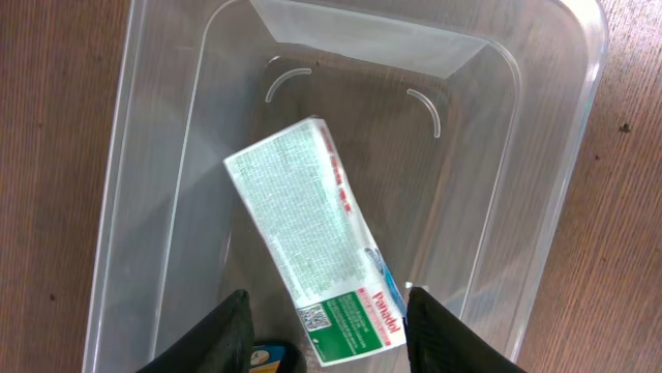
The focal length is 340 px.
**Question:** tool tip to the container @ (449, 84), in tool frame
In mm, please.
**Answer:** right by 66 mm, up by 41 mm, forward by 122 mm

